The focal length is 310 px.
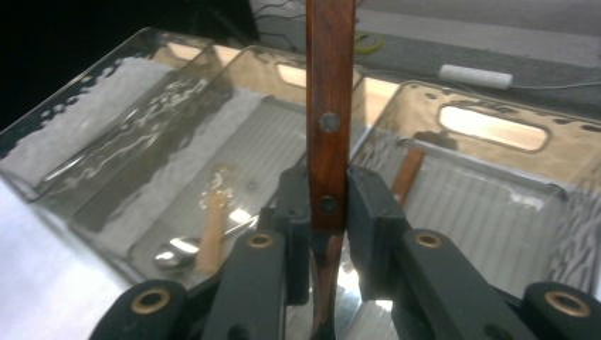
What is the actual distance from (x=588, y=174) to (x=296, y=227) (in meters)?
0.274

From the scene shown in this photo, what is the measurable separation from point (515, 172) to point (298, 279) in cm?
28.7

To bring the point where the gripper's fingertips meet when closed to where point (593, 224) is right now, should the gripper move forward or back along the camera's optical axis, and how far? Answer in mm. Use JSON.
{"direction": "forward", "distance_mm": 76}

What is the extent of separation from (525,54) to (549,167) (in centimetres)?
135.9

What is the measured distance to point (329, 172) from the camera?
0.085 meters

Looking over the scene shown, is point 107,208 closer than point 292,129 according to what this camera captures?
Yes

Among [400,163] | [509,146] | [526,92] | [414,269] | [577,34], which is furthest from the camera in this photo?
[577,34]

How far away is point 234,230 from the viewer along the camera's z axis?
0.307 metres

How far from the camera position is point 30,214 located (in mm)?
380

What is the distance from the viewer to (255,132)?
381 mm

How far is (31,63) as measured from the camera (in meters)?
0.559

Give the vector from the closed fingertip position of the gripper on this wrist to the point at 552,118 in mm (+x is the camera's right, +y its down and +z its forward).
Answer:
(179, -45, 115)

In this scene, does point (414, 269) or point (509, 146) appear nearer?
point (414, 269)

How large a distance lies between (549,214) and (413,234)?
0.866ft

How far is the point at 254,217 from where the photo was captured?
1.016 feet

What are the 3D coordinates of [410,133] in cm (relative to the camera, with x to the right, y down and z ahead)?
(11.5, -3.8, 32.1)

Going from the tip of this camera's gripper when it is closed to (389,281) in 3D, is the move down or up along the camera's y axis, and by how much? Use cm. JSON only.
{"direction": "down", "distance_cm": 2.0}

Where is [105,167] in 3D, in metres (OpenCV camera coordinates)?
(-0.223, -0.003, 0.352)

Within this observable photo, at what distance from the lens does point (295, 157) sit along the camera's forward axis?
13.66 inches

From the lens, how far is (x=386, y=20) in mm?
1625

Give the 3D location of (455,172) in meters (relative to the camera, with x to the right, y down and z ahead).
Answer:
(0.150, 0.002, 0.297)

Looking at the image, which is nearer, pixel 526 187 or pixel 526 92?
pixel 526 187

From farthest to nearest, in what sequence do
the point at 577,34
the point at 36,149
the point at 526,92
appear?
1. the point at 577,34
2. the point at 526,92
3. the point at 36,149

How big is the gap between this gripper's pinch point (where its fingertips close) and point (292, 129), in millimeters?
266

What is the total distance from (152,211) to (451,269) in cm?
32.8

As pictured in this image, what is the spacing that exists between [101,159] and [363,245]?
372 mm

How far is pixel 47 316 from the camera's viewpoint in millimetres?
294
